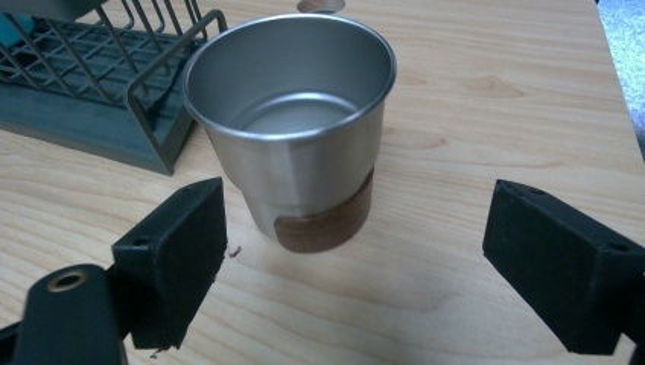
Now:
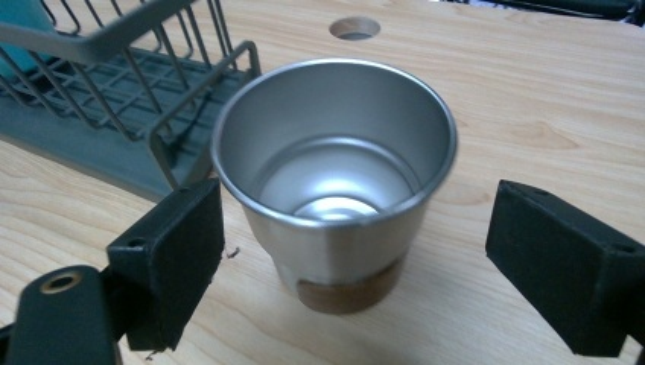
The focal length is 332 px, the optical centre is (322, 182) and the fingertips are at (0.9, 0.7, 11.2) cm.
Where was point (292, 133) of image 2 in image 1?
[260, 88]
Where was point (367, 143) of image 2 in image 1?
[327, 96]
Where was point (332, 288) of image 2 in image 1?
[305, 219]
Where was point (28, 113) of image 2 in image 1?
[8, 93]
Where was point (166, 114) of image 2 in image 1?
[142, 73]
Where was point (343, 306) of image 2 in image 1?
[319, 240]
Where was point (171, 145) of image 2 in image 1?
[149, 110]
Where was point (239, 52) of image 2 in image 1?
[208, 20]
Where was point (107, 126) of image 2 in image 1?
[87, 94]
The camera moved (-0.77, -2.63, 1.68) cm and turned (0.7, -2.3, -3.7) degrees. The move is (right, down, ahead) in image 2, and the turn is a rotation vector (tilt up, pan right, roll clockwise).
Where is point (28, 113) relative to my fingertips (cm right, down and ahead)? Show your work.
Same point in image 1: (8, 93)
Lens distortion: small
Without the rotation = (8, 93) rotated by (-0.7, 2.3, 3.7) degrees = (39, 82)
Parallax in y = 82 - 113 = -31 px
Pixels from centre = 82 - 182 = -100 px
Depth = (focal length * move down - pixels from centre * move ahead) / parallax = (332 * (-2.63) - (-100) * 1.68) / (-31) = (-873.16 - (-168)) / (-31) = -705.16 / (-31) = 22.7 cm
Right of the camera: about -20.3 cm
Down from the camera: about -4.8 cm
Offset = (right, down, depth) - fingertips = (-20.3, -4.8, 22.7) - (0.9, 0.7, 11.2) = (-21.2, -5.5, 11.5) cm
Is that point where the fingertips would close? no
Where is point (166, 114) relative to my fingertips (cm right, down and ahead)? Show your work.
Same point in image 1: (142, 73)
Lens distortion: small
Without the rotation = (142, 73) rotated by (-0.7, 2.3, 3.7) degrees = (167, 69)
Parallax in y = 69 - 114 = -45 px
Pixels from centre = 69 - 182 = -113 px
Depth = (focal length * move down - pixels from centre * move ahead) / parallax = (332 * (-2.63) - (-113) * 1.68) / (-45) = (-873.16 - (-189.84)) / (-45) = -683.32 / (-45) = 15.2 cm
Right of the camera = (x - centre x) * depth / focal length = (166 - 322) * 15.2 / 332 = -7.1 cm
Down from the camera = (y - centre y) * depth / focal length = (114 - 182) * 15.2 / 332 = -3.1 cm
Offset = (right, down, depth) - fingertips = (-7.1, -3.1, 15.2) - (0.9, 0.7, 11.2) = (-8.0, -3.8, 4.0) cm
Is that point where the fingertips would close? no
